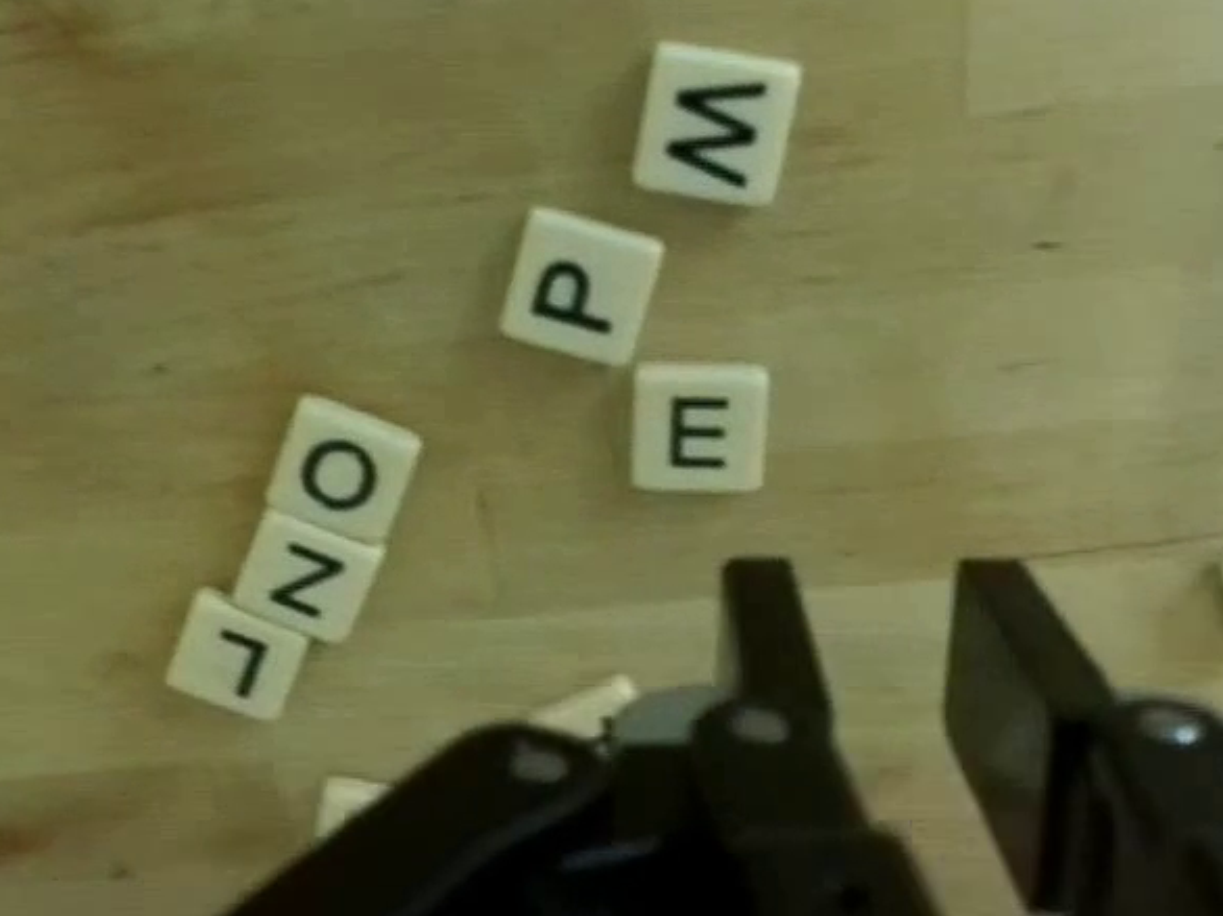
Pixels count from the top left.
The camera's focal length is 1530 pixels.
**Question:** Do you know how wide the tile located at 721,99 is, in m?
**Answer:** 0.019m.

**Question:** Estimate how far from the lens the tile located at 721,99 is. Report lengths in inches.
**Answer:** 7.8in.

